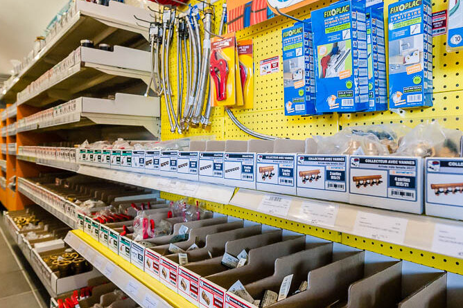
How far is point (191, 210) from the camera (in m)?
1.836
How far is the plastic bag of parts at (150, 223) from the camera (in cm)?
156.7
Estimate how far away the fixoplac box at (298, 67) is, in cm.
120.5
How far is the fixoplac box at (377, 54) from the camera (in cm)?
101.7
